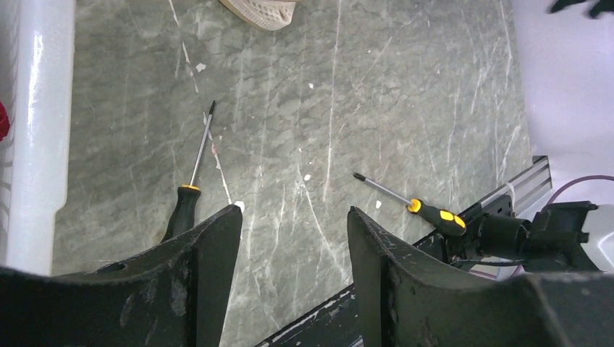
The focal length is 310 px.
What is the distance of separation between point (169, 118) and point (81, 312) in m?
0.22

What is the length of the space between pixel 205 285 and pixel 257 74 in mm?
231

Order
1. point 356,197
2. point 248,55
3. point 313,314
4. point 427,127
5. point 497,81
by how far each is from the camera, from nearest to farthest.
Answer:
1. point 248,55
2. point 313,314
3. point 356,197
4. point 427,127
5. point 497,81

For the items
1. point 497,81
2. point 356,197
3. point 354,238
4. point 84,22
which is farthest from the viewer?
point 497,81

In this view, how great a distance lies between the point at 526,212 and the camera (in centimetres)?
59.0

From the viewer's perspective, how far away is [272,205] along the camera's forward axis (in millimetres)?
299

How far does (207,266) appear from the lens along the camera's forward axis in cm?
9.8

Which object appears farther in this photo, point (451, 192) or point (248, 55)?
point (451, 192)

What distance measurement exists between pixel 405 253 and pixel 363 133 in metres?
0.28

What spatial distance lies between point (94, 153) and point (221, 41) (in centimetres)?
13.7

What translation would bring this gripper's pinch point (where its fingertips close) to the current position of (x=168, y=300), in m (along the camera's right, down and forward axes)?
(-0.025, 0.011, -0.078)

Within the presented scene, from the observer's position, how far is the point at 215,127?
0.884 feet

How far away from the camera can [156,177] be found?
9.61 inches

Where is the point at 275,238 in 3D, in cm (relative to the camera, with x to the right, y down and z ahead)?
(-3.0, 6.0, 30.1)

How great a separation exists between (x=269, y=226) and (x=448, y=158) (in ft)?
0.97

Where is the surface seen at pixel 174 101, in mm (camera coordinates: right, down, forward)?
(-106, -60, 251)

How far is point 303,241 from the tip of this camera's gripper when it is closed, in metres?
0.18

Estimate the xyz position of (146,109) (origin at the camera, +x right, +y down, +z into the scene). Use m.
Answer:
(-0.123, -0.051, 0.240)

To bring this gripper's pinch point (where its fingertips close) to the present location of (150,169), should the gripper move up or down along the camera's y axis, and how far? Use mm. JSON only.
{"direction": "up", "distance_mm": 22}

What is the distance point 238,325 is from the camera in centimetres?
28.1

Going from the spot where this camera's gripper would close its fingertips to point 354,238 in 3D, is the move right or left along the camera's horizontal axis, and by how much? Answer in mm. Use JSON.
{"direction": "right", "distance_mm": 25}

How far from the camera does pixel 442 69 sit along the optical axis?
44.6 centimetres

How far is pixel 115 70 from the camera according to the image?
22.8 cm

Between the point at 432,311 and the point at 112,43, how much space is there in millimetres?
268

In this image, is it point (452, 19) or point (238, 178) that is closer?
point (238, 178)

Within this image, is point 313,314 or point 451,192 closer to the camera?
point 313,314

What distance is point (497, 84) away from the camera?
53.1cm
